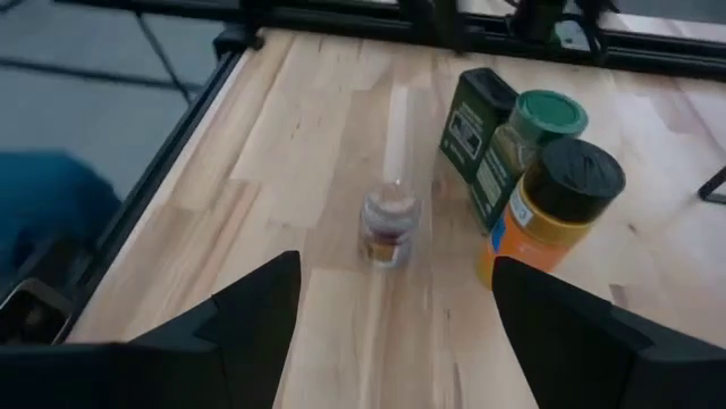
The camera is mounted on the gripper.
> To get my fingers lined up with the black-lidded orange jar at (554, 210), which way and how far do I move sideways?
About 9.0 centimetres to the right, I think.
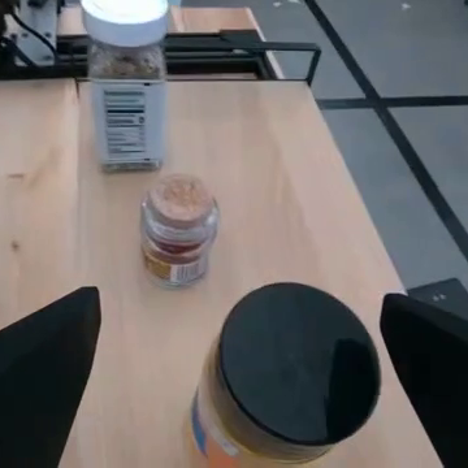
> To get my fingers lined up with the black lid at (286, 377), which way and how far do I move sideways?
About 1.1 centimetres to the right, I think.
